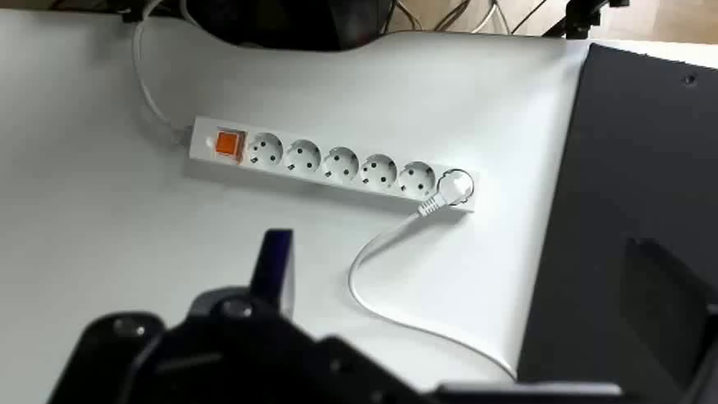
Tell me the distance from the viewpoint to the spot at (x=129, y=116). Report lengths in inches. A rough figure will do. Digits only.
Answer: 27
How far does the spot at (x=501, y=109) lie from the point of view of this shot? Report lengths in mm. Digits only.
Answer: 689
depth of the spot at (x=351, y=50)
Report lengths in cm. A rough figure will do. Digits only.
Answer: 69
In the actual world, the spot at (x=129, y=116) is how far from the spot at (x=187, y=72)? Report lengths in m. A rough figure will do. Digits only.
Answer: 0.09
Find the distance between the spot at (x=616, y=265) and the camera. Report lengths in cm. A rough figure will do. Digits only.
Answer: 68
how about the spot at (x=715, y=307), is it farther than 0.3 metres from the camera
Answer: no
